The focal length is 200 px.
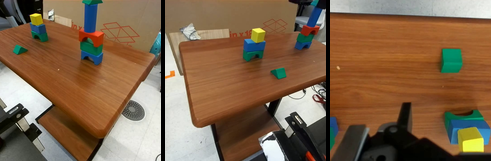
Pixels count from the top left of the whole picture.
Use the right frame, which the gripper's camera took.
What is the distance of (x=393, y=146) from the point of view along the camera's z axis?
0.349 ft

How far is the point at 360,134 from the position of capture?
109 millimetres

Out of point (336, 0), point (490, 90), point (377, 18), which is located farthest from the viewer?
point (336, 0)

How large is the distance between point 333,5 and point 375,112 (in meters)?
1.065

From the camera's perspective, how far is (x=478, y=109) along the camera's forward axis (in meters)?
0.350

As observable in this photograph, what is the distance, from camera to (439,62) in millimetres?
324

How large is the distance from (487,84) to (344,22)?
0.249 meters

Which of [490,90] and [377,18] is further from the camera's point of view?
[490,90]

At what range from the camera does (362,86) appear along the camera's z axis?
338 mm

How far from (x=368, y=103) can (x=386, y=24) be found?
0.134m

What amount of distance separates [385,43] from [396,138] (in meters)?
0.229

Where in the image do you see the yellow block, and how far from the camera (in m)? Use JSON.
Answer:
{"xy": [471, 140], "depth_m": 0.266}

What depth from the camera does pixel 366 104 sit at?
34.8cm

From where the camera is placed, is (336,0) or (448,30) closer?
(448,30)

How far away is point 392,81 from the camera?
13.17 inches

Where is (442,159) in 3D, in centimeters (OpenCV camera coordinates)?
(1.4, 3.3, 8.2)

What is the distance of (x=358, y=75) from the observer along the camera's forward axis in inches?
13.08

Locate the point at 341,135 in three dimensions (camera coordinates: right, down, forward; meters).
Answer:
(-0.122, 0.098, 0.367)
